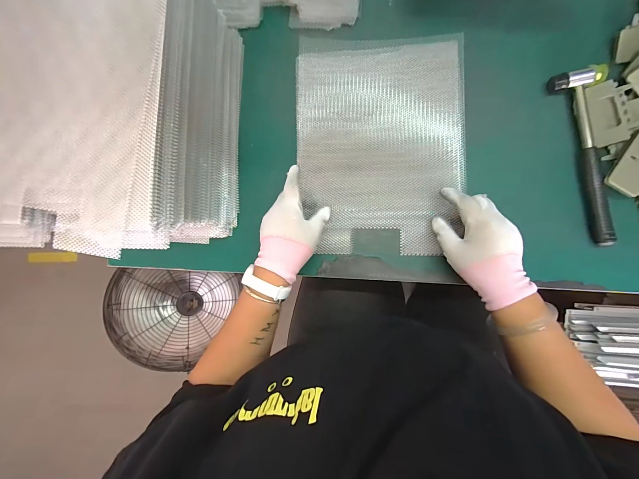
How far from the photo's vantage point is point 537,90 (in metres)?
0.432

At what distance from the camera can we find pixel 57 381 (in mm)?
1523

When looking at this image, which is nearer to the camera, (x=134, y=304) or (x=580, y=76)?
(x=580, y=76)

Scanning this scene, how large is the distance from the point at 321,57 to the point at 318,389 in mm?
460

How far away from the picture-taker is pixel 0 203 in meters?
0.335

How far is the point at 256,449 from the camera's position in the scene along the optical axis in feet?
0.703

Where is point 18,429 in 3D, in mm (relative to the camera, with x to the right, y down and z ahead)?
(-1563, 986, 1478)

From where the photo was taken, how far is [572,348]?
1.088 feet

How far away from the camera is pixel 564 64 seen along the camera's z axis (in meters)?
0.409

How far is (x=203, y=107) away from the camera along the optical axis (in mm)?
393

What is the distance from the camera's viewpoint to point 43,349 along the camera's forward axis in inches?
57.88

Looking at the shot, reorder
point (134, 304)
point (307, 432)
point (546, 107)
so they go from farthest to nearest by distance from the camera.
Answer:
point (134, 304) > point (546, 107) > point (307, 432)

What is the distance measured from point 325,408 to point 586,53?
0.571m

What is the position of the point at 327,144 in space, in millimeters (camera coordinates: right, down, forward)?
(13, -152, 456)

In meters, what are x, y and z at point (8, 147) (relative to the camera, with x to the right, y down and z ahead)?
(-0.364, -0.108, 0.334)

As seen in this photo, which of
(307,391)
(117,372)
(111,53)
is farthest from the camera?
(117,372)

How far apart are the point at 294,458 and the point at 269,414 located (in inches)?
1.80

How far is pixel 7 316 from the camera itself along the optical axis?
1.382 m

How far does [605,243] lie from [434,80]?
0.330m

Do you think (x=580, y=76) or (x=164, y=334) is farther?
(x=164, y=334)

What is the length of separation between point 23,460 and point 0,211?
80.78 inches

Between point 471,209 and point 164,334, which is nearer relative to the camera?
point 471,209

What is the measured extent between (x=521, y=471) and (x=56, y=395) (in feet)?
7.092
